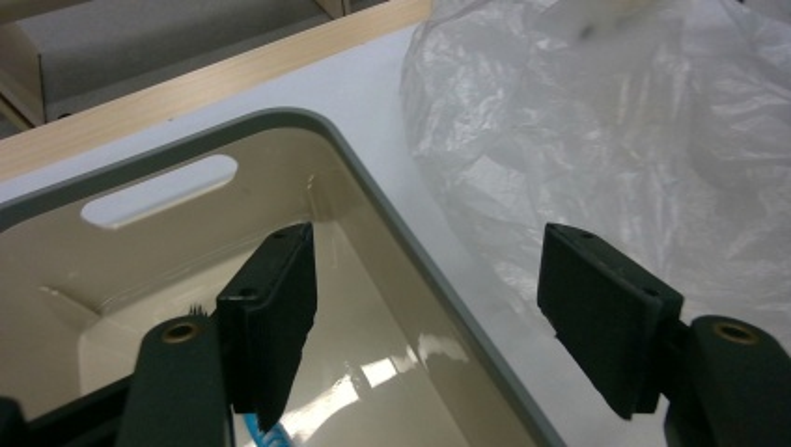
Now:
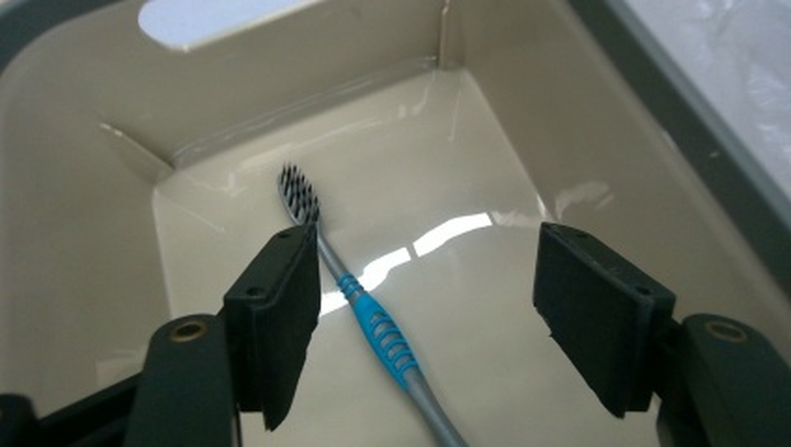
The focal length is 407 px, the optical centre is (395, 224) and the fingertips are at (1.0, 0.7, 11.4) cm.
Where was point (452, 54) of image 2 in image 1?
[323, 211]
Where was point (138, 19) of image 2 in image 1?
[81, 212]
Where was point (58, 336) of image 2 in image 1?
out of view
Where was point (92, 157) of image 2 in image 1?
[28, 314]
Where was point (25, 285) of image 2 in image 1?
out of view
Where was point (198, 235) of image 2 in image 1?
[117, 371]
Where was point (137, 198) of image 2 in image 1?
[63, 343]
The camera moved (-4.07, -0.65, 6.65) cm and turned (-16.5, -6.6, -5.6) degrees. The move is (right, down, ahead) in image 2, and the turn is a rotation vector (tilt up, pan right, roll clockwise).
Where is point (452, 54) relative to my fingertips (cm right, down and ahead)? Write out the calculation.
Same point in image 1: (323, 211)
Lens distortion: small
Corrected for the turn = (323, 211) rotated by (16.5, 6.6, 5.6) degrees = (376, 85)
Disparity in x = 376 - 452 = -76 px
Pixels from centre = 376 - 395 = -19 px
Depth = (focal length * move right - pixels from centre * move ahead) / disparity = (407 * (-4.07) - (-19) * 6.65) / (-76) = (-1656.49 - (-126.35)) / (-76) = -1530.14 / (-76) = 20.1 cm
Right of the camera = (x - centre x) * depth / focal length = (452 - 395) * 20.1 / 407 = 2.8 cm
Down from the camera = (y - centre y) * depth / focal length = (54 - 224) * 20.1 / 407 = -8.4 cm
Offset = (right, down, depth) - fingertips = (2.8, -8.4, 20.1) - (1.0, 0.7, 11.4) = (1.8, -9.1, 8.7) cm
Between the fingers? no
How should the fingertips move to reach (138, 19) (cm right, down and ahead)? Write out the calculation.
Same point in image 1: (81, 212)
Lens distortion: small
Corrected for the turn = (81, 212) rotated by (16.5, 6.6, 5.6) degrees = (142, 68)
Disparity in y = 68 - 19 = 49 px
Pixels from centre = 68 - 224 = -156 px
Depth = (focal length * move down - pixels from centre * move ahead) / disparity = (407 * (-0.65) - (-156) * 6.65) / 49 = (-264.55 - (-1037.4)) / 49 = 772.85 / 49 = 15.8 cm
Right of the camera ≈ -10.1 cm
Down from the camera ≈ -8.1 cm
Offset = (right, down, depth) - fingertips = (-10.1, -8.1, 15.8) - (1.0, 0.7, 11.4) = (-11.1, -8.8, 4.4) cm
Between the fingers? no
